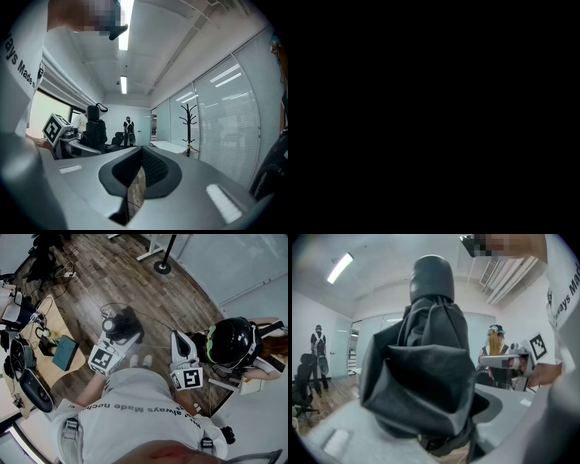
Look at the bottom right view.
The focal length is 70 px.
**need distance the surface at <387, 322> to the surface at <475, 303>
(in m) Just the number.**
3.0

**What is the distance between the camera and the surface at <387, 322>? (in m) Just the number.**
2.1

**quick q: the surface at <475, 303> under 1.3m from the cam?**
No

**How far back from the lens is the surface at <472, 331>? (in m) Just the number.**
2.0

**What depth would a depth sensor at the camera report for the surface at <479, 305>? (in m) Just the number.**
2.0

**Measure how far the surface at <472, 331> and the surface at <470, 314> are from each other. (in m) Just the number.**
0.5

